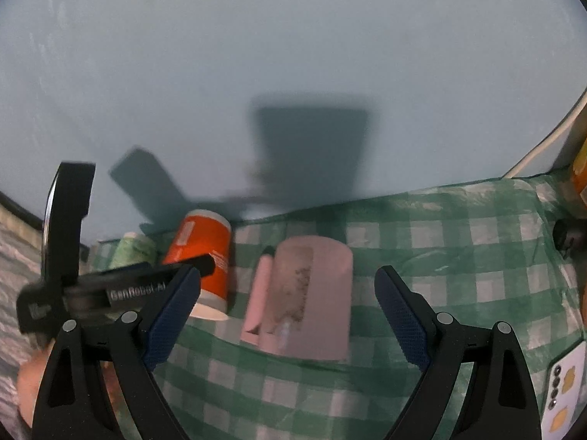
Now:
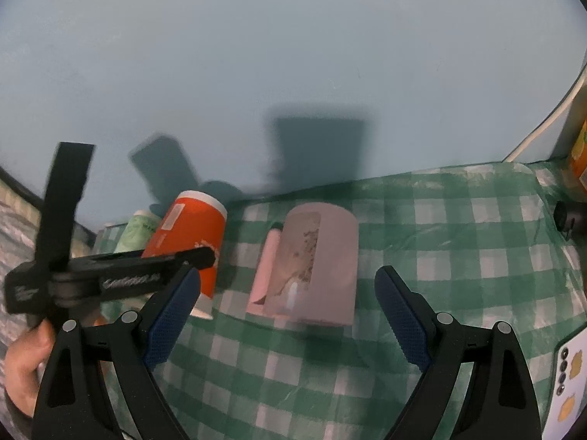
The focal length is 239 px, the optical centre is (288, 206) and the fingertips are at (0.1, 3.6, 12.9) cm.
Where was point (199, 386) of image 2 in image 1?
[200, 407]
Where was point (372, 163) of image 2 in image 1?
[370, 178]
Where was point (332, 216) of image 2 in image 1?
[325, 250]
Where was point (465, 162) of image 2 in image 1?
[464, 180]
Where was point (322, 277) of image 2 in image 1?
[316, 307]
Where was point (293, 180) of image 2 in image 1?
[284, 199]
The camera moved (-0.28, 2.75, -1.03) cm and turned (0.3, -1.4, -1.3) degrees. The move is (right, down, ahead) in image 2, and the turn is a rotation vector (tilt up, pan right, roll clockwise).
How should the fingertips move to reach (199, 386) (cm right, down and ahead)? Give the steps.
Same point in image 1: (200, 407)
Lens distortion: too large to triangulate
Depth ≈ 20.2 cm
Right of the camera ≈ -10.3 cm
Down from the camera ≈ 20.9 cm
From the fingertips = (right, down, depth) - fingertips = (-10.3, 20.9, 20.2) - (0.1, 3.6, 12.9) = (-10.4, 17.3, 7.3) cm
Would the fingertips close on that exact spot? no
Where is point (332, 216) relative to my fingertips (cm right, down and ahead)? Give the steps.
Same point in image 1: (325, 250)
Lens distortion: small
Without the rotation = (325, 250) rotated by (-0.3, 1.4, 1.3) degrees = (330, 252)
Shift in y = 252 - 216 = 36 px
Pixels from centre = 252 - 206 = 46 px
Depth = (focal length × move down - pixels from centre × move ahead) / shift = (239 × 2.75 - 46 × (-1.03)) / 36 = (657.25 - (-47.38)) / 36 = 704.63 / 36 = 19.6 cm
Right of the camera = (x - centre x) × depth / focal length = (332 - 288) × 19.6 / 239 = 3.6 cm
Down from the camera = (y - centre y) × depth / focal length = (216 - 206) × 19.6 / 239 = 0.8 cm
From the fingertips = (right, down, depth) - fingertips = (3.6, 0.8, 19.6) - (0.1, 3.6, 12.9) = (3.5, -2.8, 6.7) cm
Would the fingertips close on that exact spot? no
